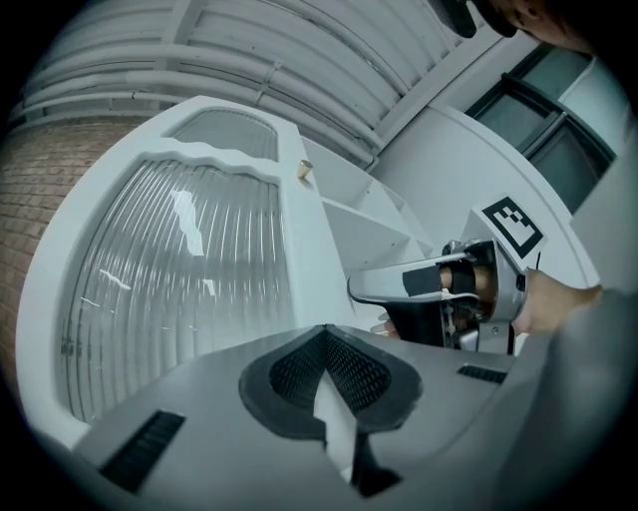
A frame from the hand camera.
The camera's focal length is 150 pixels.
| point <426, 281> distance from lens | 96 mm. |
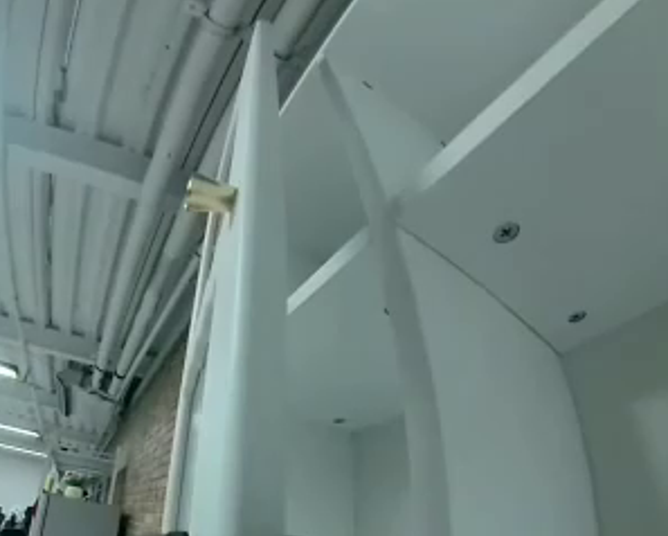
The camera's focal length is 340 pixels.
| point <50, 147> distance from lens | 1120 mm. |
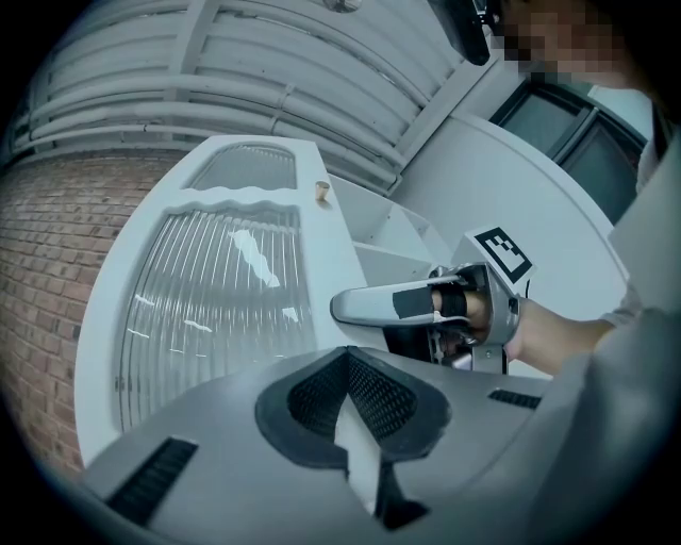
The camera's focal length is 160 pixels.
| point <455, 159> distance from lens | 907 mm. |
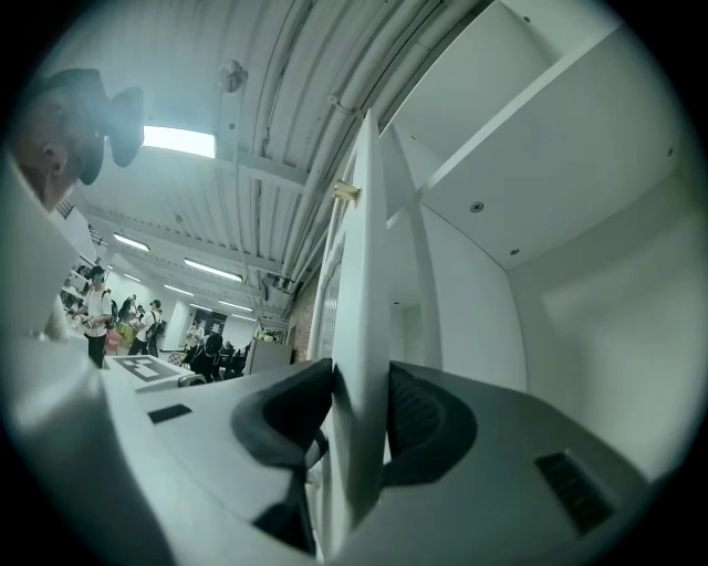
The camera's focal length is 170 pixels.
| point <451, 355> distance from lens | 113 mm. |
